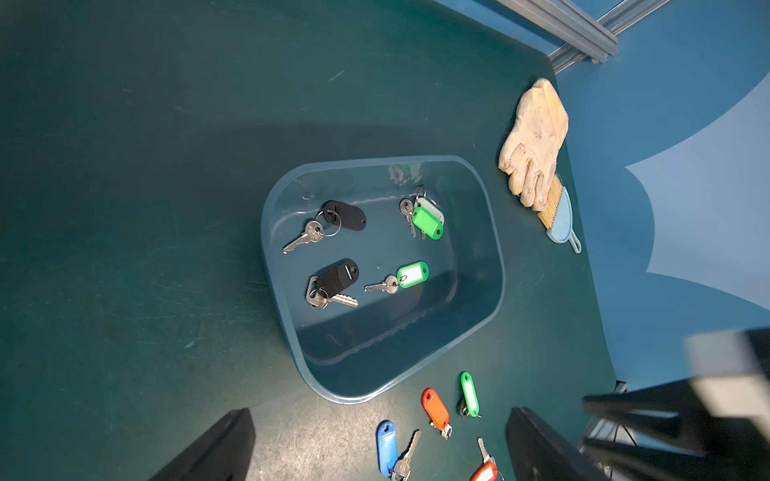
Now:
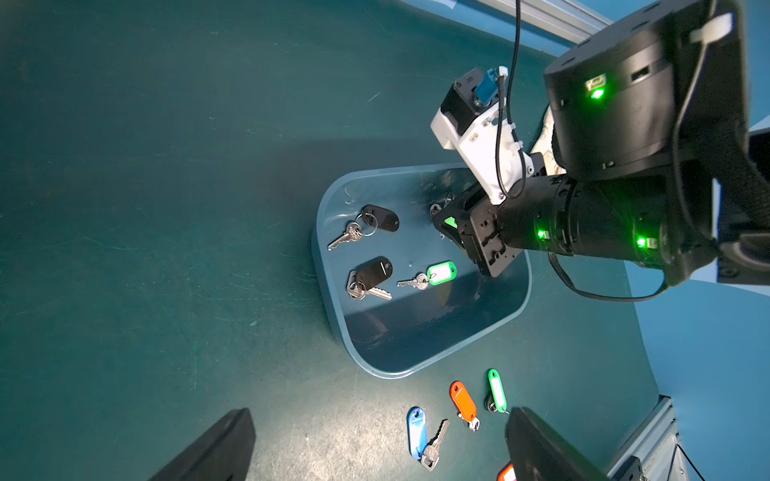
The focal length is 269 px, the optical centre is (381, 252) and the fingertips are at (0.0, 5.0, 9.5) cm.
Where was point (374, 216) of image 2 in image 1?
[337, 214]
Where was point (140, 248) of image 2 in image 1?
[23, 259]
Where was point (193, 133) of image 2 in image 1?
[101, 109]
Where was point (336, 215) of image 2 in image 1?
[292, 213]
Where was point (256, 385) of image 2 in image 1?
[194, 418]
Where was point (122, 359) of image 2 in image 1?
[0, 406]
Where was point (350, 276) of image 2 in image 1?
[310, 283]
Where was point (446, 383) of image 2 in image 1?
[418, 391]
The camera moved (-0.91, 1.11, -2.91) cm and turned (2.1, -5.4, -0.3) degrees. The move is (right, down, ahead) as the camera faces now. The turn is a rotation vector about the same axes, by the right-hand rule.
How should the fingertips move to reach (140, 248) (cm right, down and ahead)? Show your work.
Same point in image 1: (23, 259)
Lens distortion: small
Without the rotation = (23, 259) rotated by (-2.1, 5.4, 0.3) degrees = (85, 266)
Parallax in x = 85 − 140 = -55 px
Pixels from centre = 85 − 381 = -296 px
Depth = (focal length × move right − pixels from centre × move ahead) / parallax = (269 × (-0.91) − (-296) × (-2.91)) / (-55) = (-244.79 − 861.36) / (-55) = -1106.15 / (-55) = 20.1 cm
Right of the camera = (x − centre x) × depth / focal length = (140 − 381) × 20.1 / 269 = -18.0 cm
Down from the camera = (y − centre y) × depth / focal length = (248 − 252) × 20.1 / 269 = -0.3 cm
From the fingertips = (right, down, depth) − fingertips = (-18.0, -0.3, 20.1) − (0.0, 5.0, 9.5) = (-18.0, -5.3, 10.6) cm
Between the fingers? no
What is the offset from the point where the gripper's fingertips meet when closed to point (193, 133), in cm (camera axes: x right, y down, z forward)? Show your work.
Same point in image 1: (101, 109)
Lens distortion: small
Without the rotation = (101, 109) rotated by (-2.1, 5.4, 0.3) degrees = (154, 132)
Parallax in x = 154 − 193 = -39 px
Pixels from centre = 154 − 381 = -227 px
Depth = (focal length × move right − pixels from centre × move ahead) / parallax = (269 × (-0.91) − (-227) × (-2.91)) / (-39) = (-244.79 − 660.57) / (-39) = -905.36 / (-39) = 23.2 cm
Right of the camera ≈ -16.2 cm
Down from the camera ≈ -9.7 cm
From the fingertips = (right, down, depth) − fingertips = (-16.2, -9.7, 23.2) − (0.0, 5.0, 9.5) = (-16.2, -14.7, 13.7) cm
Between the fingers? no
